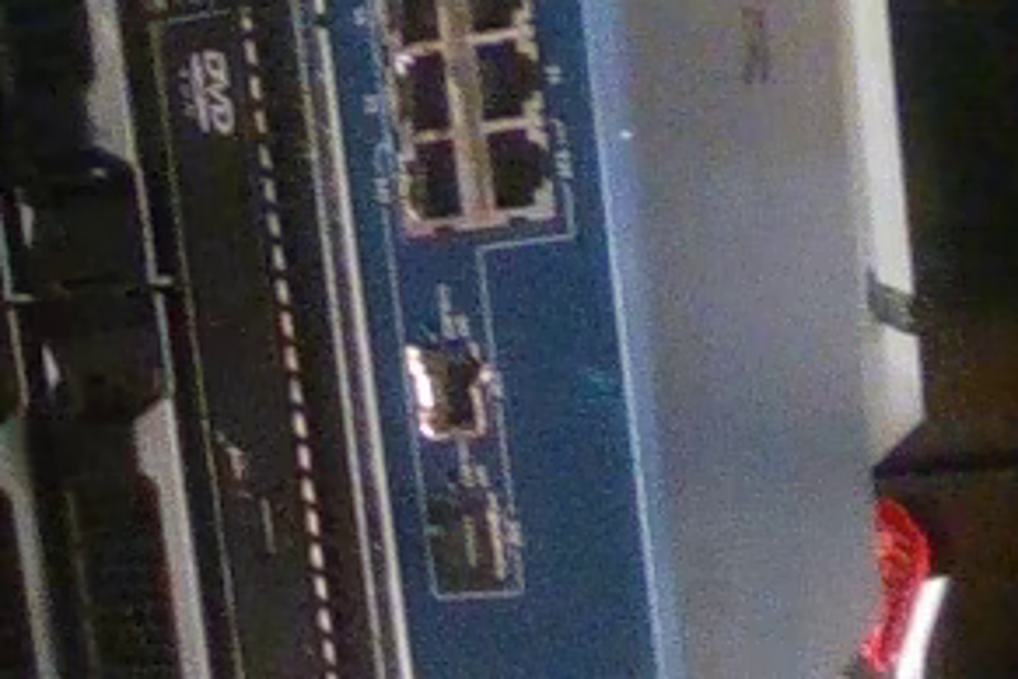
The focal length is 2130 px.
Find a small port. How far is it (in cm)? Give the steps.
Pixel: (446, 372)
Edges: (447, 344), (447, 439)
Span in the image = 439 - 344 = 95 px
Real span ≈ 1.6 cm
Depth = focal length · real span / span in the image = 2130 · 1.6 / 95 = 35.9 cm
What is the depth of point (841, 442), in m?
0.51
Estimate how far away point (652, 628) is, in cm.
34.9
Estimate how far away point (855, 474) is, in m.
0.52
